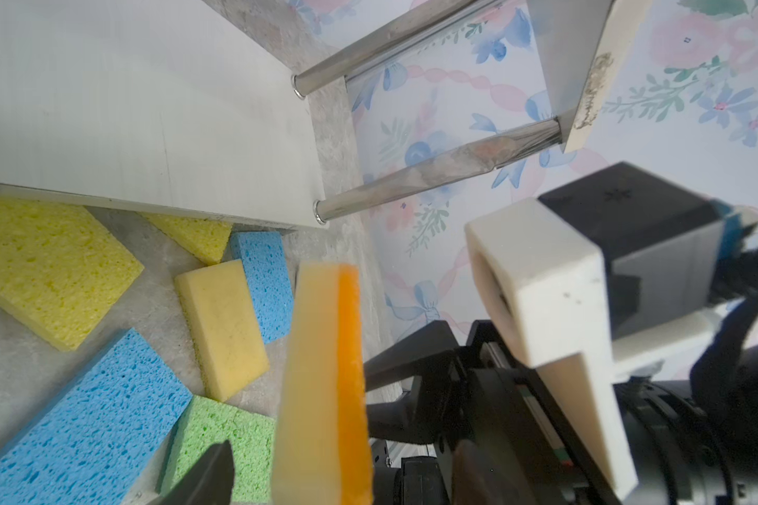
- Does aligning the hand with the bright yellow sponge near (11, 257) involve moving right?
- no
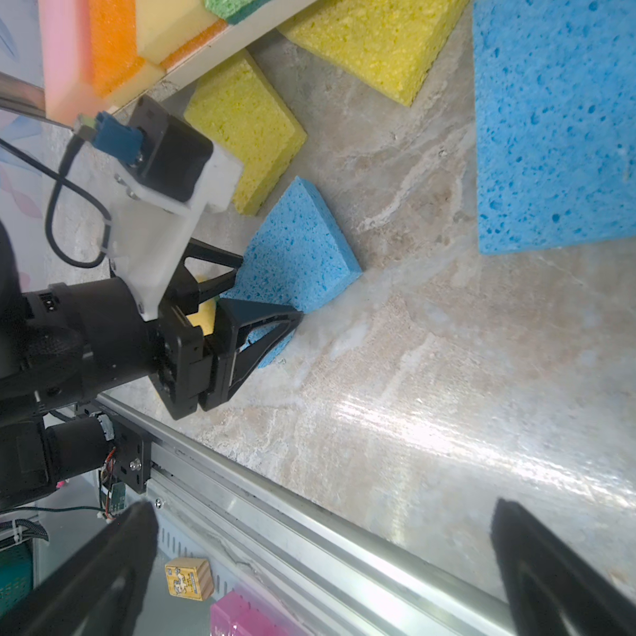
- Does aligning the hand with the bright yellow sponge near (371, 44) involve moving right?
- yes
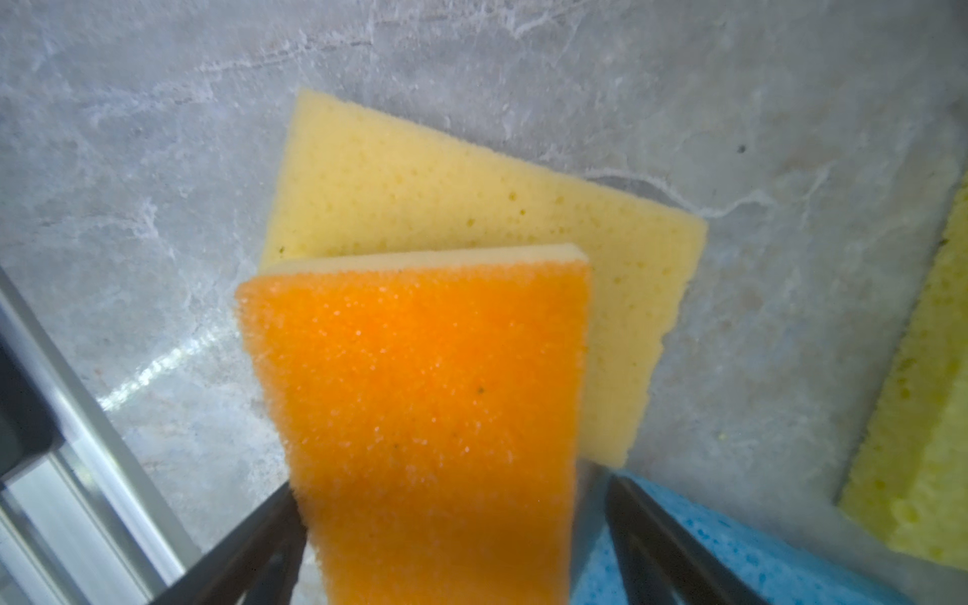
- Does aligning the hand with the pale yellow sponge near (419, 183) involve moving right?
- no
